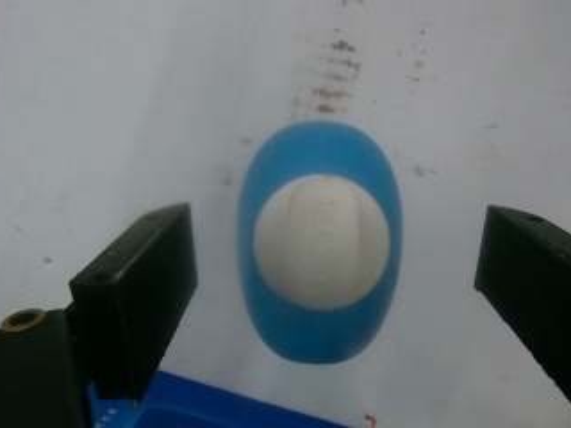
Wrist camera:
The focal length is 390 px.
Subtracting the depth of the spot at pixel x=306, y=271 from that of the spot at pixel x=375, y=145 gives 18.5 centimetres.
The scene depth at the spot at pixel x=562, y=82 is 26.1 centimetres.
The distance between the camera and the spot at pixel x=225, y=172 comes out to 28.0 centimetres.
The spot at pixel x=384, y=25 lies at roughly 26.7 centimetres from the camera.
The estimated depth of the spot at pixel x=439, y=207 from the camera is 27.2 centimetres.
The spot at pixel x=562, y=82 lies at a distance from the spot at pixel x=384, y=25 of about 13.0 centimetres.
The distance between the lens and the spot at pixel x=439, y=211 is 27.2 centimetres.
